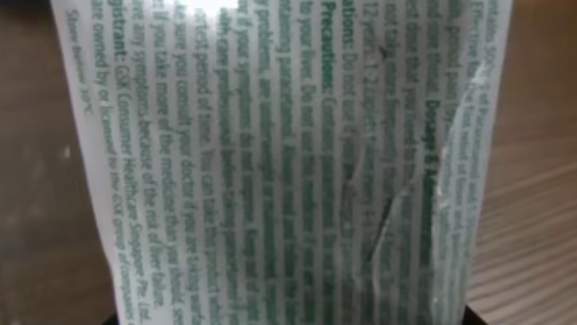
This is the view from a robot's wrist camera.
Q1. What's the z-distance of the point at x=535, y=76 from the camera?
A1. About 35.5 centimeters

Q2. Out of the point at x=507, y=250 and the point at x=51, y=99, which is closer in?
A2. The point at x=51, y=99

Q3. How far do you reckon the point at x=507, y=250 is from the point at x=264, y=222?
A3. About 31.7 centimeters

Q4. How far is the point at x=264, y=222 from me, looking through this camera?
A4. About 6.5 centimeters

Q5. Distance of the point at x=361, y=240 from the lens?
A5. About 6.6 centimeters

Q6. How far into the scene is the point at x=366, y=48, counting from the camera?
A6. About 5.8 centimeters

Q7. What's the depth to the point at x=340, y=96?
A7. About 6.0 centimeters

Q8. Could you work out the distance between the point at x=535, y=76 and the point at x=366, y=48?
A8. About 34.1 centimeters

